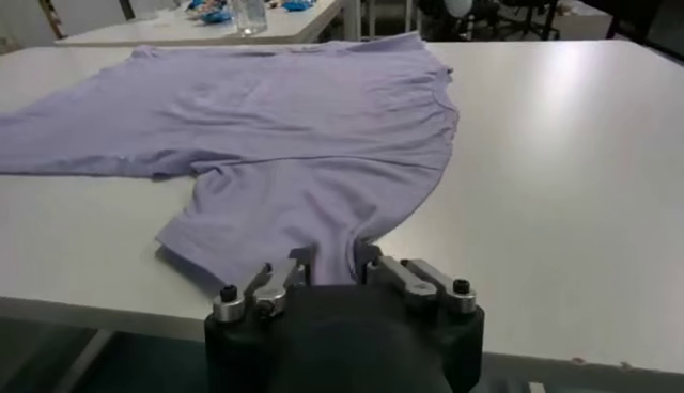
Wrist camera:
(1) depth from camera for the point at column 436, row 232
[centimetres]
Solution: Depth: 25.1 cm.
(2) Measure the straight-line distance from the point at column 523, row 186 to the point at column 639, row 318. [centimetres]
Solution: Roughly 12.0 cm in a straight line.
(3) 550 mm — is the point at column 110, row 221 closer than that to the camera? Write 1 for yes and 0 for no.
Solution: 1
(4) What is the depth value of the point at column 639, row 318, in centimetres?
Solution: 19.0 cm.
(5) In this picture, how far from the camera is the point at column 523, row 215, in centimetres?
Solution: Somewhere near 25.8 cm.
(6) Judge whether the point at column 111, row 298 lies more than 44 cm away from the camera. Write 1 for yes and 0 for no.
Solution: 0
